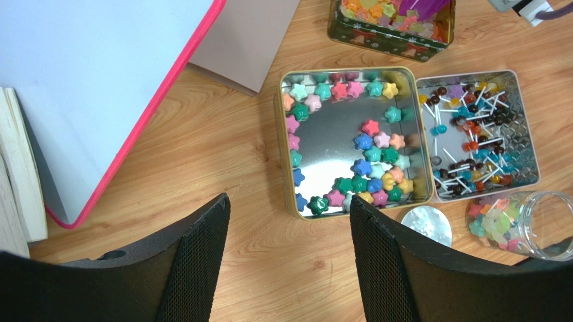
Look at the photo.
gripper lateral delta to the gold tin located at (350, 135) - Right by 3.3 inches.
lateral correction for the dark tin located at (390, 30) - Right by 5.2 inches.
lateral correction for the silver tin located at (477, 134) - Right.
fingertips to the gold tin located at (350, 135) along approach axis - 8.5 inches.
